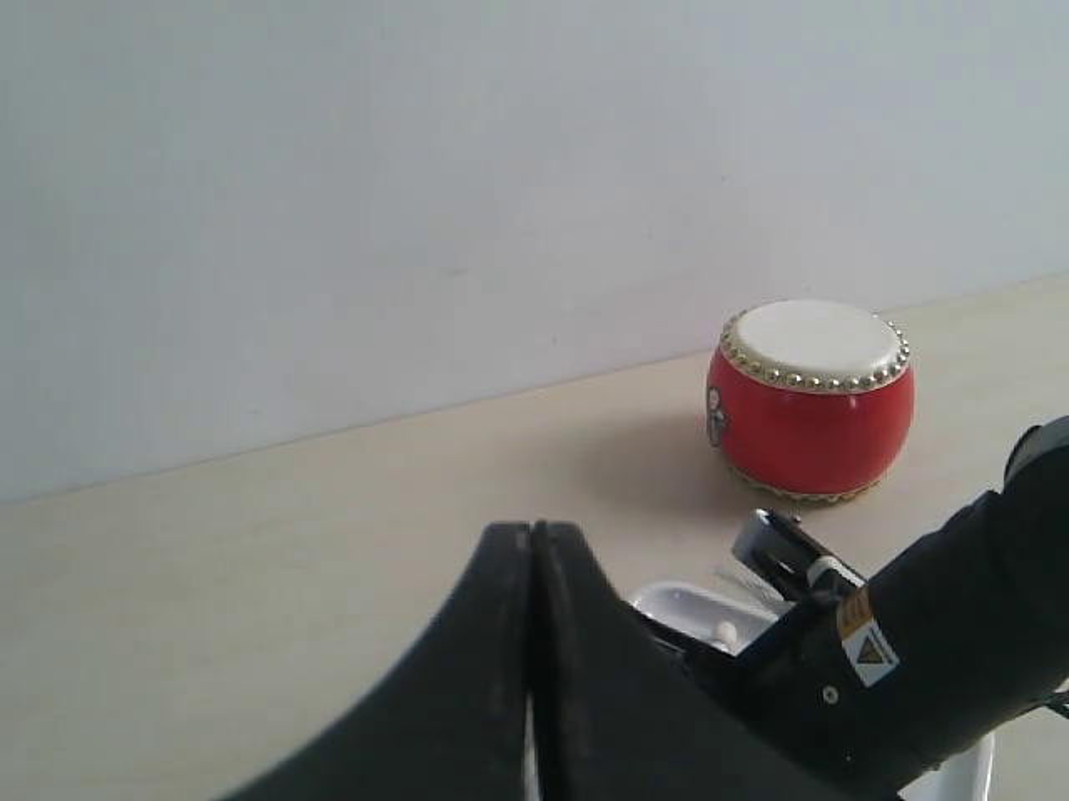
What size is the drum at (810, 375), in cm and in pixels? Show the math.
Physical span ≈ 14.5 cm
Opposite edges: (810, 301), (810, 499)
Apparent span = 499 - 301 = 198 px
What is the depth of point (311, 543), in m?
0.578
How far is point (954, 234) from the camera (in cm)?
79.7
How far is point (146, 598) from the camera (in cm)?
54.3
